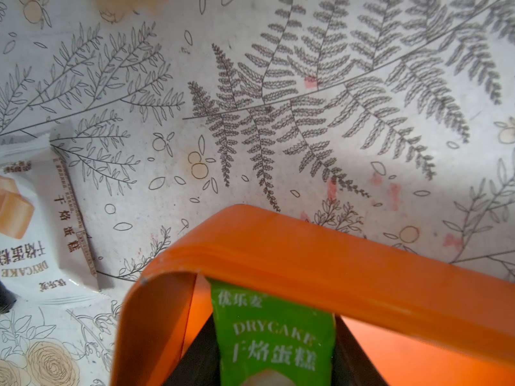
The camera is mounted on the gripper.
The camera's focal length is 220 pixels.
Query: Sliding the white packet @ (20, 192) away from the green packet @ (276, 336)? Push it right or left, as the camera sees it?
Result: left
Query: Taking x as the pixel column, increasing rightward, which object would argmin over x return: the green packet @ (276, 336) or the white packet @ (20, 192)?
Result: the white packet
